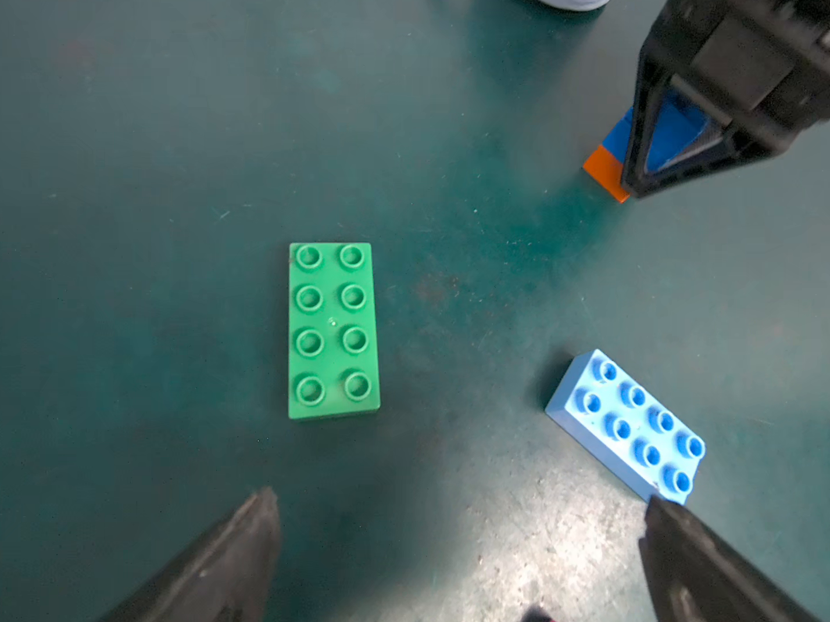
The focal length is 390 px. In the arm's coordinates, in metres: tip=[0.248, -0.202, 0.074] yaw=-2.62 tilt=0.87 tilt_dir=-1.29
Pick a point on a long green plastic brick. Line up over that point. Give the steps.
Long green plastic brick: at (333, 340)
Spot straight below the gripper: (419, 502)
Gap right in the image ≈ -0.037 m
Gap up in the image ≈ 0.054 m
Image right, in the arm's axes = (cos(yaw), sin(yaw)) = (cos(-2.62), sin(-2.62)) = (-0.867, -0.498)
Image up, in the arm's axes = (-sin(yaw), cos(yaw)) = (0.498, -0.867)
Move = gap right × image right + gap up × image up = -0.037 × (-0.867, -0.498) + 0.054 × (0.498, -0.867) = (0.059, -0.028) m
New position = tip + move = (0.248, -0.202) + (0.059, -0.028) = (0.307, -0.230) m
Length of the move = √(0.059² + (-0.028)²) = 0.065 m
Lined up already (within 0.02 m)? 0.065 ≥ 0.02, so no
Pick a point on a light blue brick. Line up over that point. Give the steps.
Light blue brick: at (601, 406)
Spot straight below the gripper: (419, 502)
Gap right in the image ≈ 0.070 m
Gap up in the image ≈ 0.034 m
Image right, in the arm's axes = (cos(yaw), sin(yaw)) = (cos(-2.62), sin(-2.62)) = (-0.867, -0.498)
Image up, in the arm's axes = (-sin(yaw), cos(yaw)) = (0.498, -0.867)
Move = gap right × image right + gap up × image up = 0.070 × (-0.867, -0.498) + 0.034 × (0.498, -0.867) = (-0.044, -0.064) m
New position = tip + move = (0.248, -0.202) + (-0.044, -0.064) = (0.204, -0.266) m
Length of the move = √((-0.044)² + (-0.064)²) = 0.078 m
Lined up already (within 0.02 m)? 0.078 ≥ 0.02, so no
